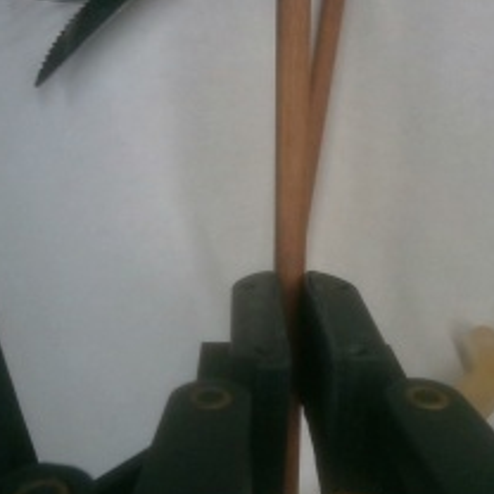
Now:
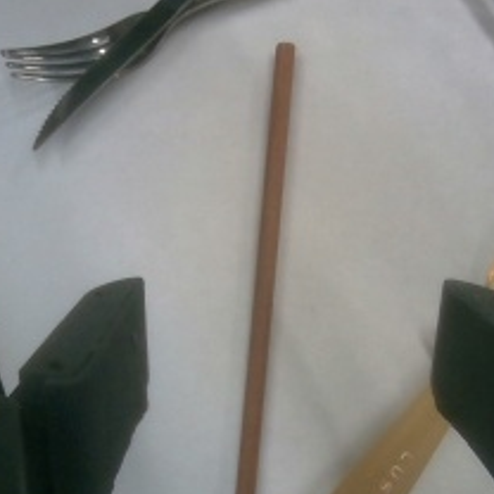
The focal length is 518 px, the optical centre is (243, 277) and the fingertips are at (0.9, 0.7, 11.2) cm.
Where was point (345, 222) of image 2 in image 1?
[384, 198]
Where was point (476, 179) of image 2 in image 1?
out of view
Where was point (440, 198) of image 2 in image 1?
out of view
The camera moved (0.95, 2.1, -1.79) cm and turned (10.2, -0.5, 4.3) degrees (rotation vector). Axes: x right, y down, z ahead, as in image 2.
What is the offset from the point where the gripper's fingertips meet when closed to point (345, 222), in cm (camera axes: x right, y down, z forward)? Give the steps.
Match in image 1: (384, 198)
Lens distortion: small
Without the rotation = (384, 198) rotated by (-10.2, 0.5, -4.3) degrees = (384, 280)
Shift in y = 280 - 222 = 58 px
Pixels from centre = 280 - 277 = 3 px
Depth = (focal length * move down - pixels from centre * move ahead) / shift = (518 * 2.1 - 3 * (-1.79)) / 58 = (1087.8 - (-5.37)) / 58 = 1093.17 / 58 = 18.8 cm
Right of the camera = (x - centre x) * depth / focal length = (345 - 243) * 18.8 / 518 = 3.7 cm
Down from the camera = (y - centre y) * depth / focal length = (222 - 277) * 18.8 / 518 = -2.0 cm
Offset = (right, down, depth) - fingertips = (3.7, -2.0, 18.8) - (0.9, 0.7, 11.2) = (2.8, -2.7, 7.6) cm
Between the fingers? no
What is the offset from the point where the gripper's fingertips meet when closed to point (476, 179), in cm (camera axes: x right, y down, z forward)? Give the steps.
Match in image 1: out of view, so can't triangulate
Depth ~ 18.8 cm
Right of the camera = (x - centre x) * depth / focal length = (476 - 243) * 18.8 / 518 = 8.5 cm
Down from the camera = (y - centre y) * depth / focal length = (179 - 277) * 18.8 / 518 = -3.6 cm
Offset = (right, down, depth) - fingertips = (8.5, -3.6, 18.8) - (0.9, 0.7, 11.2) = (7.6, -4.3, 7.6) cm
Between the fingers? no
